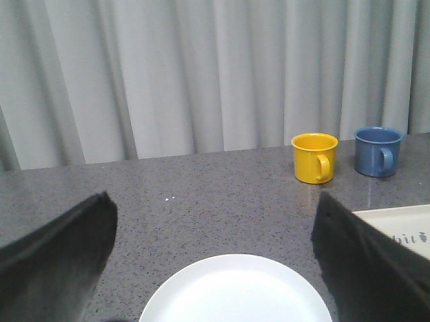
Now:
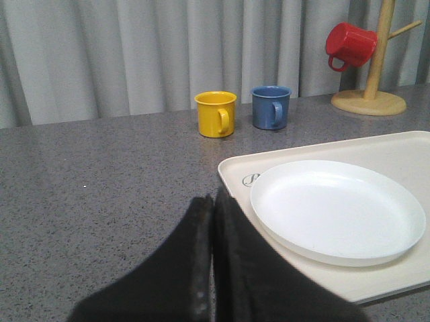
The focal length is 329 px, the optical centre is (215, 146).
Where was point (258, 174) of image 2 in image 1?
hidden
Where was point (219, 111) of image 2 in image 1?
[318, 157]
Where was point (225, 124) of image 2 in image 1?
[325, 171]
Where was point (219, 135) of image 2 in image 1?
[317, 181]
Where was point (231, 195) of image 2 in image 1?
hidden
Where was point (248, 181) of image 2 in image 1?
hidden
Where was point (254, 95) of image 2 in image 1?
[358, 139]
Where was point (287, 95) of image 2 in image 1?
[398, 141]
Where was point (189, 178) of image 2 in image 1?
[287, 233]
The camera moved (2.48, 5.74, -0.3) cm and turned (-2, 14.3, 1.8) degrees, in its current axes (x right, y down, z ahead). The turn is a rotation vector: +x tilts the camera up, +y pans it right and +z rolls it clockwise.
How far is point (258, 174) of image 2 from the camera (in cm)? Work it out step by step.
Match in image 1: hidden, so can't triangulate
Estimated depth ≈ 47.8 cm
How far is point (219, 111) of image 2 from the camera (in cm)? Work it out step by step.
Match in image 1: (318, 157)
Lens distortion: small
Without the rotation = (318, 157) rotated by (2, -14.3, -1.8) degrees = (233, 143)
Shift in y = 143 − 111 = 32 px
Pixels from centre = 143 − 146 = -3 px
Depth = (focal length × move down − pixels from centre × move ahead) / shift = (329 × 5.74 − (-3) × (-0.3)) / 32 = (1888.46 − 0.9) / 32 = 1887.56 / 32 = 59.0 cm
